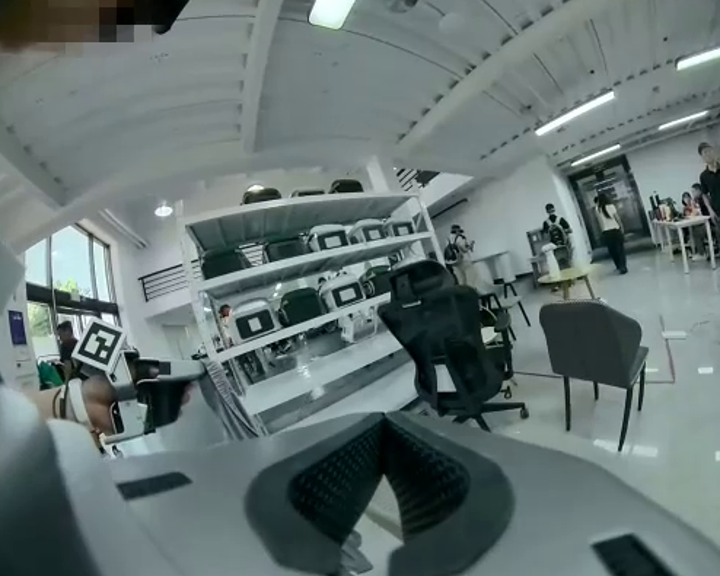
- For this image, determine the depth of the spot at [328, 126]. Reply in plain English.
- It's about 2.14m away.
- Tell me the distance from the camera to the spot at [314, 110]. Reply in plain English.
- Close to 1.85m.
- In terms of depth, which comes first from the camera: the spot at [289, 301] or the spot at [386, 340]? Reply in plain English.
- The spot at [289, 301] sits closer.
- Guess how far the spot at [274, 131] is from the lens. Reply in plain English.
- About 1.95m.
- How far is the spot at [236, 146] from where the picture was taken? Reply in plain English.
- I'd estimate 1.87m.
